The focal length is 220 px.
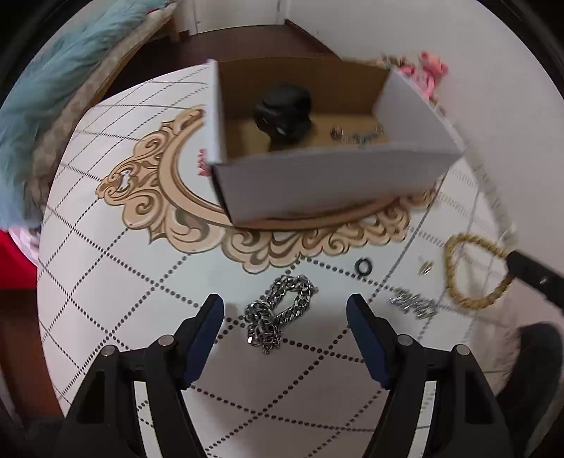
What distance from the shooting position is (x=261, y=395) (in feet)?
0.39

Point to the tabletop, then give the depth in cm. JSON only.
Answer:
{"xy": [105, 288], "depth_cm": 12.8}

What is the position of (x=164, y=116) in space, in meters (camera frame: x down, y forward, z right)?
(-0.143, 0.192, -0.139)

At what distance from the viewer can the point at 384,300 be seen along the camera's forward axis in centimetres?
14.6

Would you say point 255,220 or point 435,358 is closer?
point 435,358

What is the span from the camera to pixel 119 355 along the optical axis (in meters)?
0.06

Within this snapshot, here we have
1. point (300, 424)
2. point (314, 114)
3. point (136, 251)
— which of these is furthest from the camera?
point (314, 114)

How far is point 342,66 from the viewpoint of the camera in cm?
15.0

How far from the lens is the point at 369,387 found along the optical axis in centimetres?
12.3

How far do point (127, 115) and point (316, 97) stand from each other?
0.783 feet

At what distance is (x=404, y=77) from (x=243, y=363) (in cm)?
28.7

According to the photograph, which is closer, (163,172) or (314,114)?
(163,172)

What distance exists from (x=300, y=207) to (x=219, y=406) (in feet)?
0.50

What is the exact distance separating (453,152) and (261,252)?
0.530ft

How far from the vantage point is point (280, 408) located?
0.377ft

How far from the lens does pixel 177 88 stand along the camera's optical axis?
211mm

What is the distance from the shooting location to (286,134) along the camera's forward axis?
17.2 centimetres

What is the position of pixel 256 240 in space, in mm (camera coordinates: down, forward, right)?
(1, 153, -20)
